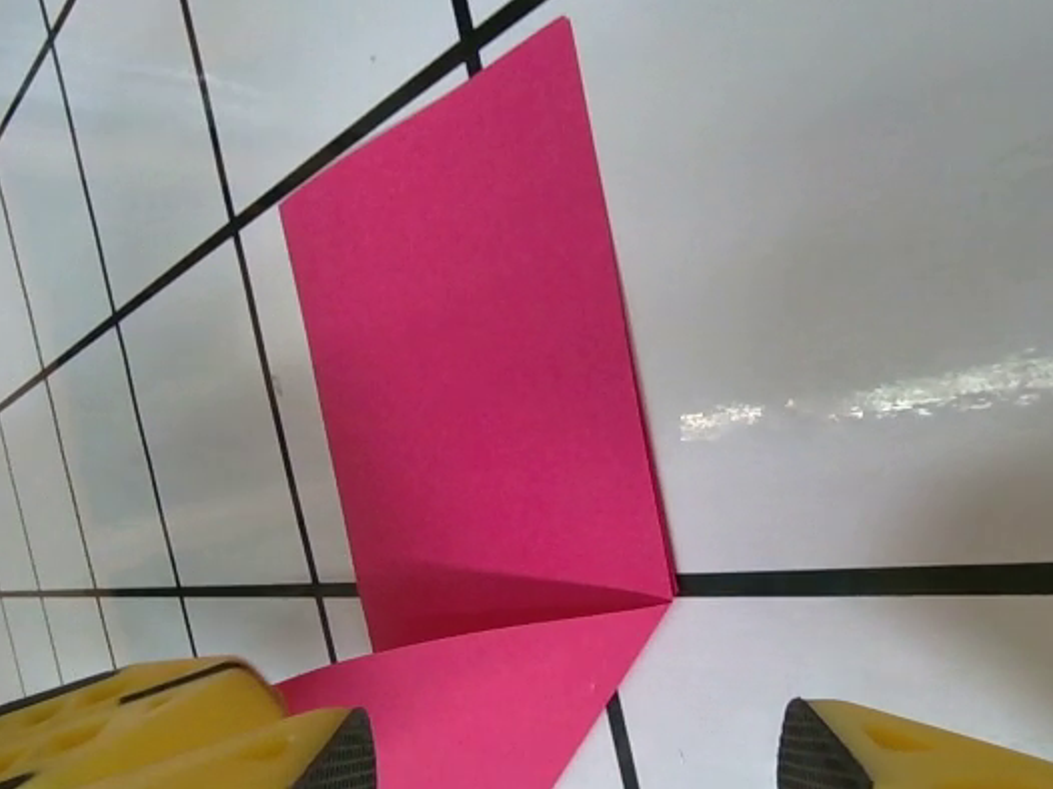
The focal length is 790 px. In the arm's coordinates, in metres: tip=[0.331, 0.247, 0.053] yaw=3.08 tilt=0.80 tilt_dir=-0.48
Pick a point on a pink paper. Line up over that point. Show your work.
Pink paper: pixel (451, 249)
Spot straight below the gripper: (758, 639)
Offset right in the picture ≈ -0.066 m
Offset up in the picture ≈ 0.064 m
Picture right, in the arm's axes = (cos(yaw), sin(yaw)) = (cos(3.08), sin(3.08)) = (-0.998, 0.062)
Picture up, in the arm's axes = (-sin(yaw), cos(yaw)) = (-0.062, -0.998)
Move = offset right × picture right + offset up × picture up = -0.066 × (-0.998, 0.062) + 0.064 × (-0.062, -0.998) = (0.062, -0.068) m
Goal = tip + move = (0.331, 0.247) + (0.062, -0.068) = (0.393, 0.179) m
Length of the move = √(0.062² + (-0.068)²) = 0.092 m
Lined up already (within 0.02 m)? 0.092 ≥ 0.02, so no
